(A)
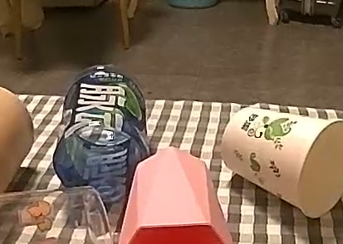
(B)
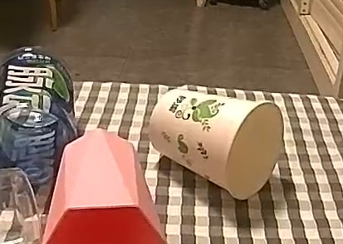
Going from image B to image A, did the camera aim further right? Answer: no
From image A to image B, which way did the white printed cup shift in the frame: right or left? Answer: left
